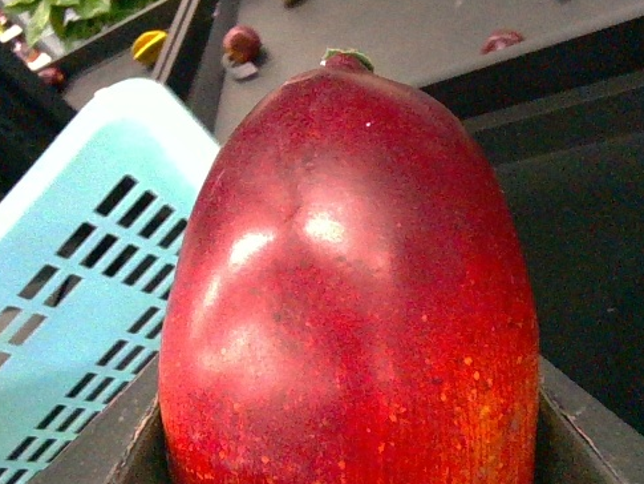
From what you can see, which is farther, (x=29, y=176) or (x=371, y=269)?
(x=29, y=176)

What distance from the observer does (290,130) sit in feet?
0.25

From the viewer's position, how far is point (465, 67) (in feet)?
2.37

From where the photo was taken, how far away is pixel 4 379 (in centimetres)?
29.3

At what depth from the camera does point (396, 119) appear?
0.08 metres

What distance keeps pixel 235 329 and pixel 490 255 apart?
0.04 meters

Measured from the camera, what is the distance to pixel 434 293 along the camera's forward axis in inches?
2.60

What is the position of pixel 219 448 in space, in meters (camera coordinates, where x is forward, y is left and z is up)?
(0.066, 0.013, -0.026)

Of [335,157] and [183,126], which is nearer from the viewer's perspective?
[335,157]

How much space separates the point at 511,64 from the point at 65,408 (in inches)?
25.37

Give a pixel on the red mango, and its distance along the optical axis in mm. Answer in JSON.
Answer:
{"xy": [343, 313], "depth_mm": 65}

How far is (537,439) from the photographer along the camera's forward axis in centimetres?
8.1

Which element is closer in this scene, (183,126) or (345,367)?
(345,367)

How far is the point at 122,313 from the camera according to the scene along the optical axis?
1.026 ft

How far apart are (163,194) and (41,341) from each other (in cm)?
11.0

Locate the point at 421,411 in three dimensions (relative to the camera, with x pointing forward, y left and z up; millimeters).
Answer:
(64, -12, -20)

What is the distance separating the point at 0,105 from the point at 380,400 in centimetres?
86.9

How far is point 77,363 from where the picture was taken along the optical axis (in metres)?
0.32
